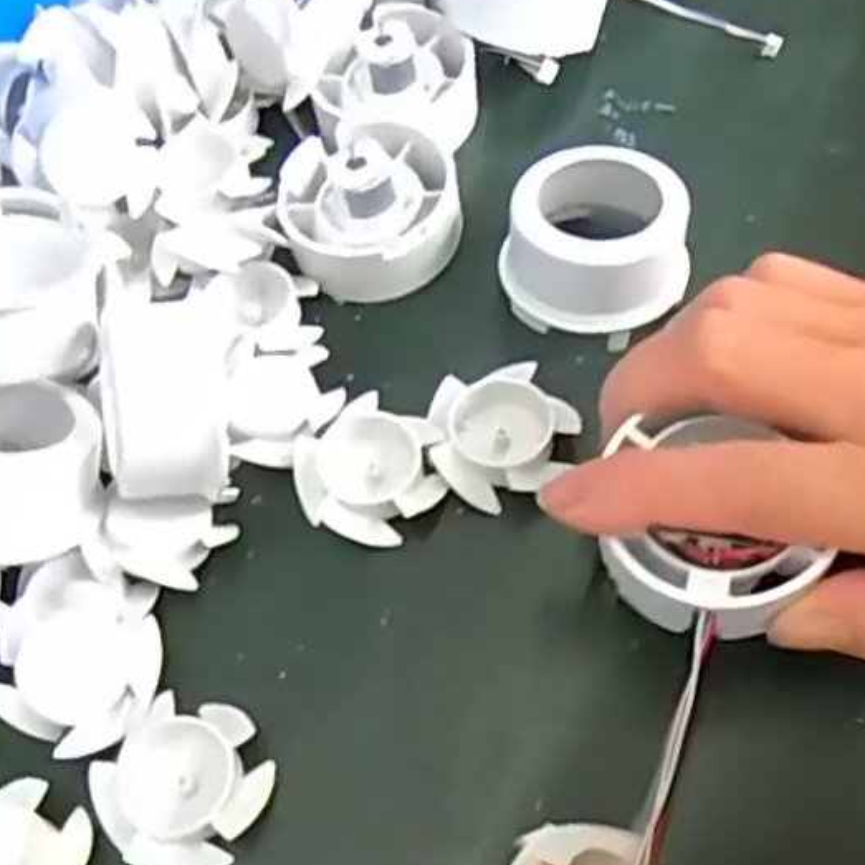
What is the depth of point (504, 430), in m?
0.28
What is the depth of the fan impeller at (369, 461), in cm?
28.8
